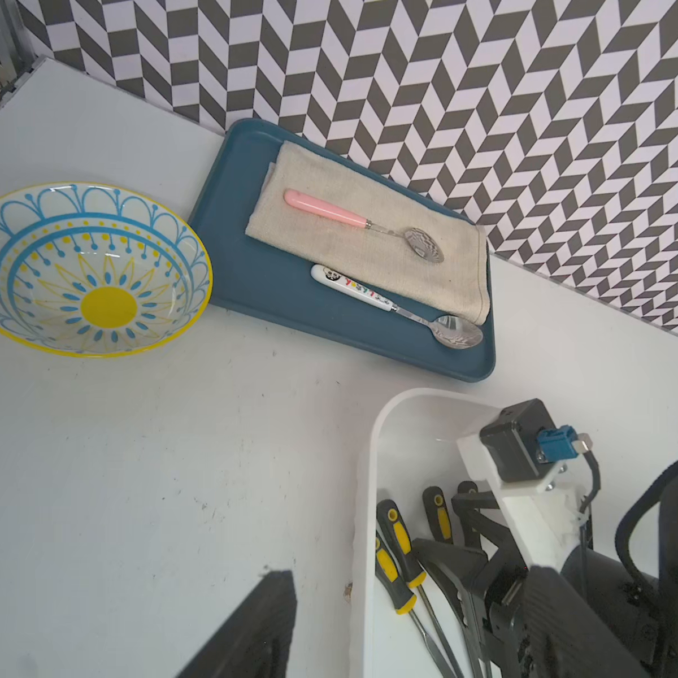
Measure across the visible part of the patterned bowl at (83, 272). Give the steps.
True size ≈ 11.7 cm
Opposite edges: (82, 184), (82, 356)
Size in the image = 356 - 184 = 172 px
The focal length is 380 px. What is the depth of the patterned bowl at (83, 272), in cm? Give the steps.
Distance from the camera = focal length · true size / size in the image = 380 · 11.7 / 172 = 25.8 cm
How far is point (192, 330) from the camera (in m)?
0.309
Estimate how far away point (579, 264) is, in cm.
55.3
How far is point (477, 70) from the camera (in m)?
0.362
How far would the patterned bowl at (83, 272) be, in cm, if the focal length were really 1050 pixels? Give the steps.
Distance from the camera = focal length · true size / size in the image = 1050 · 11.7 / 172 = 71.4 cm
